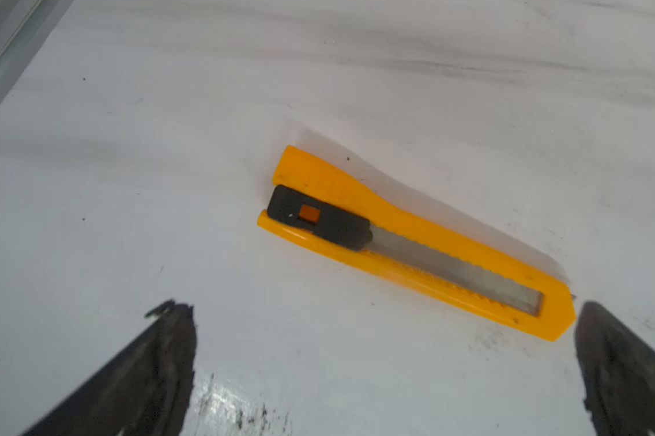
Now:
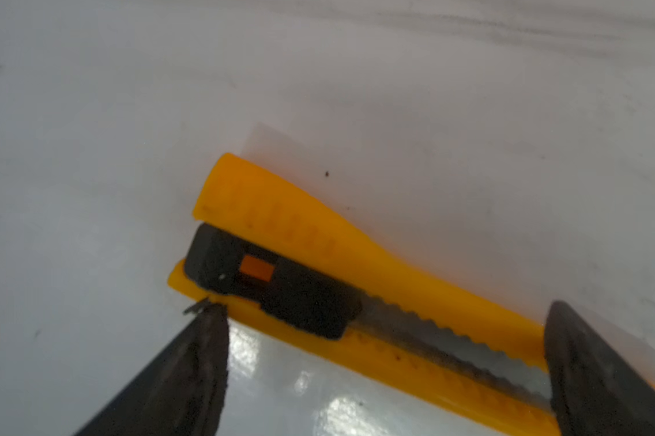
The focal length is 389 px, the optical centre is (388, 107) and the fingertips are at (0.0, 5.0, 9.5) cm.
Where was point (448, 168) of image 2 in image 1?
[422, 152]
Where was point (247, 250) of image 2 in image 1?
[304, 201]
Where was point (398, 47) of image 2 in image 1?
[389, 80]
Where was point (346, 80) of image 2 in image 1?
[358, 101]
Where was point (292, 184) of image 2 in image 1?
[329, 163]
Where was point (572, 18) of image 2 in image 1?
[492, 61]
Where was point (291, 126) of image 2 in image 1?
[324, 129]
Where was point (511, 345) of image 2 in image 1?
[464, 254]
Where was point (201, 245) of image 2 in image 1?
[277, 197]
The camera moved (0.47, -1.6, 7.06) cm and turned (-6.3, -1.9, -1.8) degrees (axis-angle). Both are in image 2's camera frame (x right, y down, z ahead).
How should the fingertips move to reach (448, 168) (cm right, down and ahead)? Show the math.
In image 1: (422, 152)
Lens distortion: small
Without the rotation = (422, 152) rotated by (6.3, 1.9, 1.8) degrees = (434, 110)
Parallax in y = 110 − 168 = -58 px
Pixels from centre = 110 − 107 = 3 px
Depth = (focal length × move down − pixels from centre × move ahead) ÷ parallax = (389 × (-1.6) − 3 × 7.06) ÷ (-58) = (-622.4 − 21.18) ÷ (-58) = -643.58 ÷ (-58) = 11.1 cm
Right of the camera = (x − centre x) × depth ÷ focal length = (448 − 388) × 11.1 ÷ 389 = 1.7 cm
Down from the camera = (y − centre y) × depth ÷ focal length = (168 − 107) × 11.1 ÷ 389 = 1.7 cm
Offset = (right, down, depth) − fingertips = (1.7, 1.7, 11.1) − (0.0, 5.0, 9.5) = (1.7, -3.3, 1.6) cm
If I closed now, would that point be between the fingertips? no
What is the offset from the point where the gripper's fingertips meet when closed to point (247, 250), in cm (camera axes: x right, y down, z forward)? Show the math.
In image 1: (304, 201)
Lens distortion: small
Without the rotation = (304, 201) rotated by (6.3, 1.9, 1.8) degrees = (317, 154)
Parallax in y = 154 − 250 = -96 px
Pixels from centre = 154 − 107 = 47 px
Depth = (focal length × move down − pixels from centre × move ahead) ÷ parallax = (389 × (-1.6) − 47 × 7.06) ÷ (-96) = (-622.4 − 331.82) ÷ (-96) = -954.22 ÷ (-96) = 9.9 cm
Right of the camera ≈ -3.6 cm
Down from the camera ≈ 3.4 cm
Offset = (right, down, depth) − fingertips = (-3.6, 3.4, 9.9) − (0.0, 5.0, 9.5) = (-3.6, -1.6, 0.4) cm
If I closed now, would that point be between the fingertips? maybe
